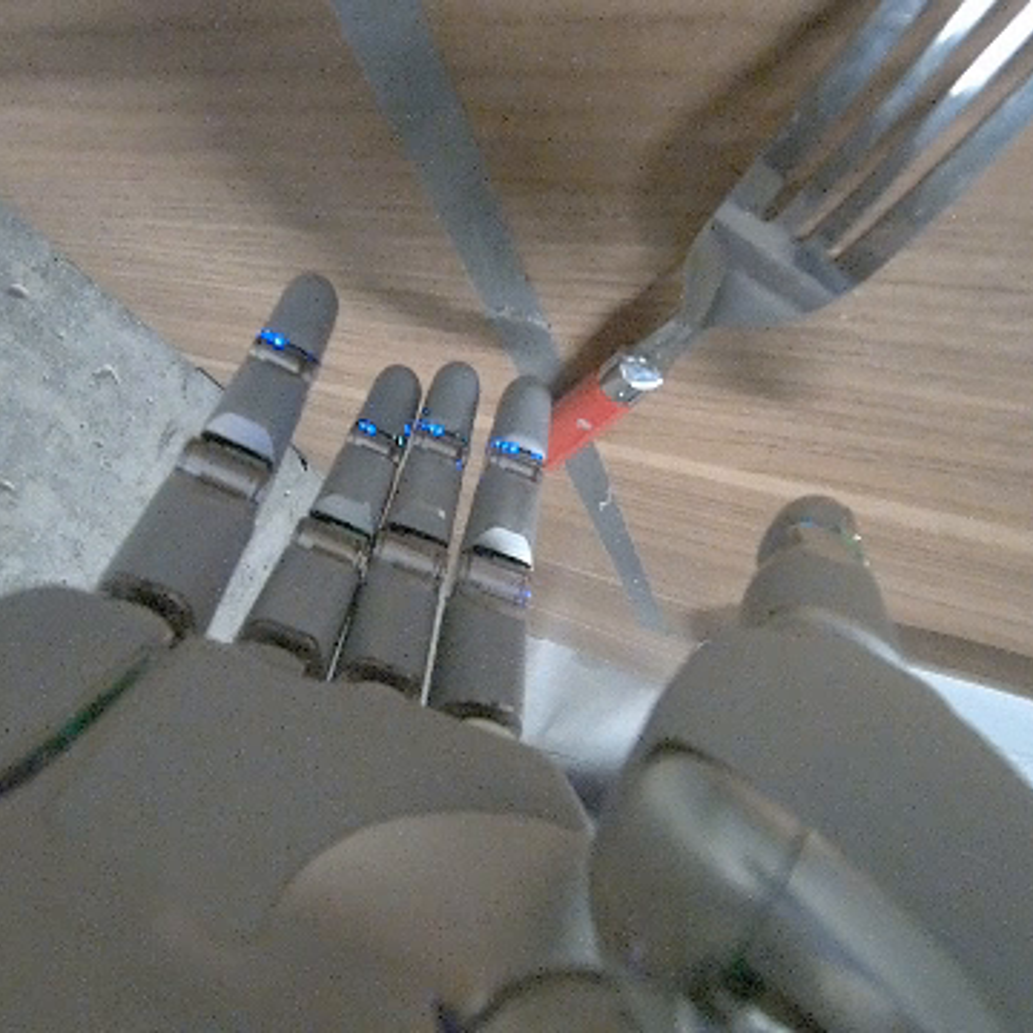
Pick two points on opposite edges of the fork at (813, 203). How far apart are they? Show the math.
Physical span ~ 2.3 cm
Endpoints: (763, 153), (876, 266)
Span in the image = sqrt((876 - 763)**2 + (266 - 153)**2) = 160 px
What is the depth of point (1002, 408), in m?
0.137
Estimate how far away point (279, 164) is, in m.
0.163
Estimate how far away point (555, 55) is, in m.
0.107
